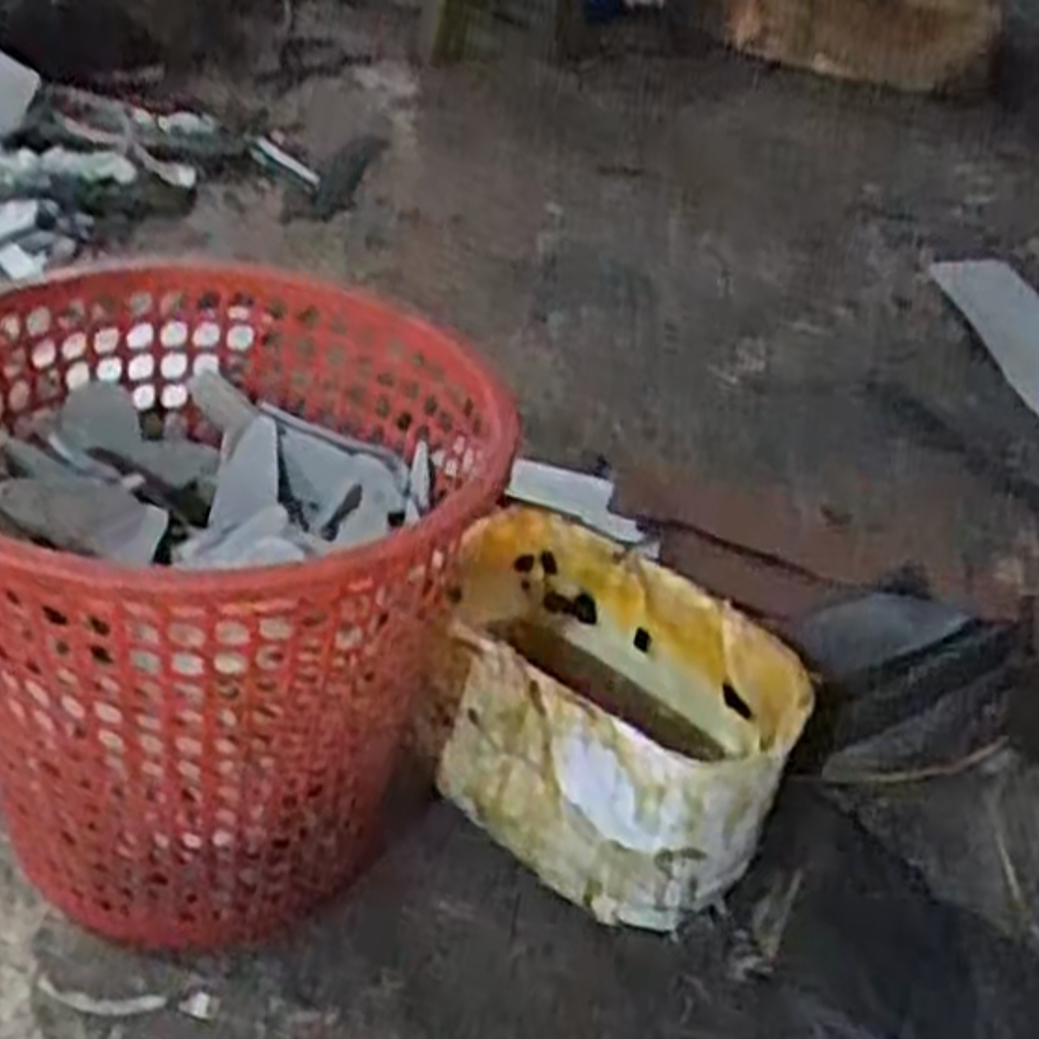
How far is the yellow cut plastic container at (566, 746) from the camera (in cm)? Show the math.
Opposite edges: (440, 651), (771, 808)
True size ≈ 18.4 cm
Size in pixels = √((771 − 440)² + (808 − 651)²) = 366 px
Focal length ≈ 1450 px
Depth = focal length × true size / size in pixels = 1450 × 18.4 / 366 = 72.9 cm
